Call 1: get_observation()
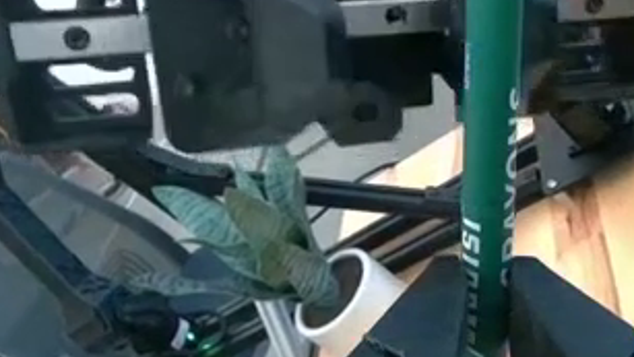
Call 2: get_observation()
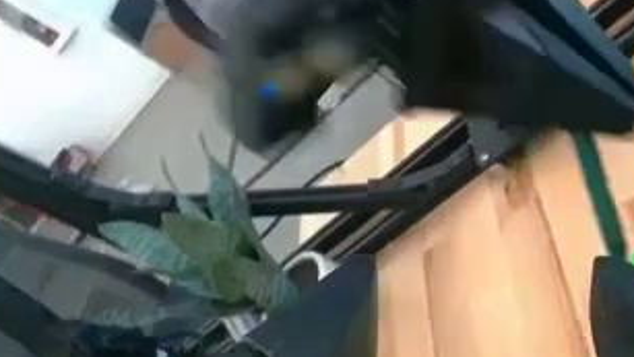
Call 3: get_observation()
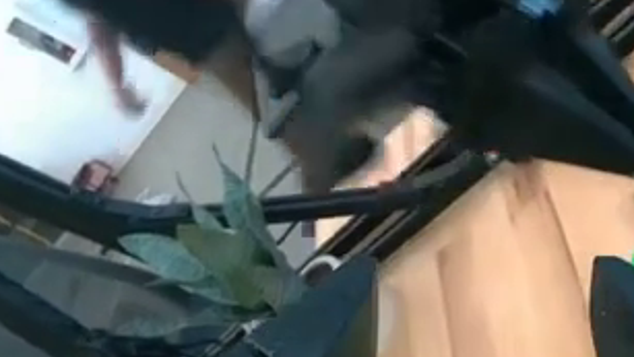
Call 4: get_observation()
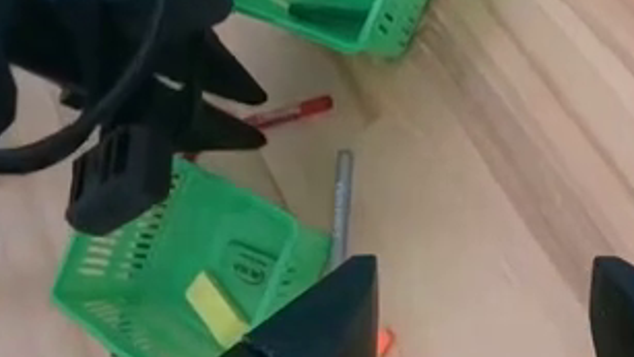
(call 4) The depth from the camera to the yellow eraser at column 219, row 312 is 0.417 m.
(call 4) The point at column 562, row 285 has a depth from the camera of 0.309 m.
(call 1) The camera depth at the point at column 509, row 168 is 0.094 m.
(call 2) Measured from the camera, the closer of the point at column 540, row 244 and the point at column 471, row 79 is the point at column 471, row 79.
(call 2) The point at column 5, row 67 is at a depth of 4.756 m.
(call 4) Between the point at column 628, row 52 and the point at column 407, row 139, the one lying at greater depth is the point at column 407, row 139.
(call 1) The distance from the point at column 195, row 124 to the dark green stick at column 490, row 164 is 0.094 m.
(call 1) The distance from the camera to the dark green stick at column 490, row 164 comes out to 0.093 m.
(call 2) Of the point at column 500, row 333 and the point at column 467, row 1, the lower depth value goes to the point at column 467, row 1.
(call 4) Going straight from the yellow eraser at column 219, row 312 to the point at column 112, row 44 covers 0.177 m.
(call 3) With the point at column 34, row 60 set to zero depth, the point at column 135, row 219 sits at -3.936 m.
